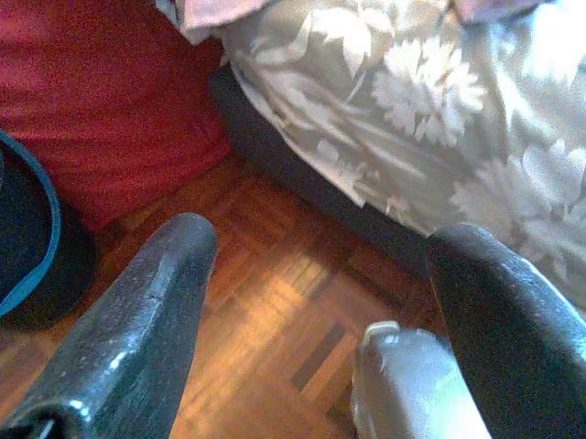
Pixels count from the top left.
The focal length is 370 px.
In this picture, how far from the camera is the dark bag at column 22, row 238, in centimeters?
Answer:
52.5 centimeters
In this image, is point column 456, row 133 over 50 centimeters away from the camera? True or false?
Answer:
false
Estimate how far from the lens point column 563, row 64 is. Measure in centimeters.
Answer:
29.4 centimeters
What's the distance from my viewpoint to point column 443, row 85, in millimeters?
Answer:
330 millimeters
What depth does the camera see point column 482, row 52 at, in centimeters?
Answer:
31.8 centimeters
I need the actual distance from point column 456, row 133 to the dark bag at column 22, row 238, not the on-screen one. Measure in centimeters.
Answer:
57.6 centimeters
